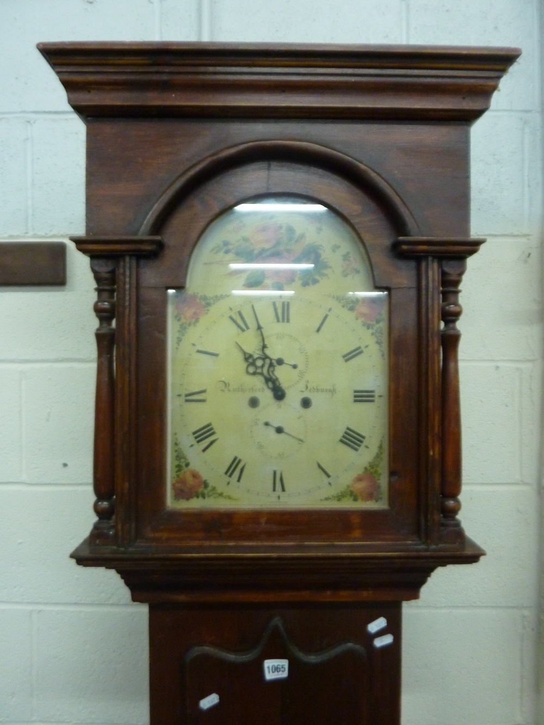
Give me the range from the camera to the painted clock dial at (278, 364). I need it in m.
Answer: 1.433 m.
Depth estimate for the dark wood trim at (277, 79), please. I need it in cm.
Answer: 138.9 cm.
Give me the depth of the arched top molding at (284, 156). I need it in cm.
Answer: 141.2 cm.
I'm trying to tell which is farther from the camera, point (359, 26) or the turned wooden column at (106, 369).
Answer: Point (359, 26).
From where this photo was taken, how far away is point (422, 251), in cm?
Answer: 139.8 cm.
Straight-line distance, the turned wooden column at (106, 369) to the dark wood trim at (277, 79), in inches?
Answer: 19.4 in.
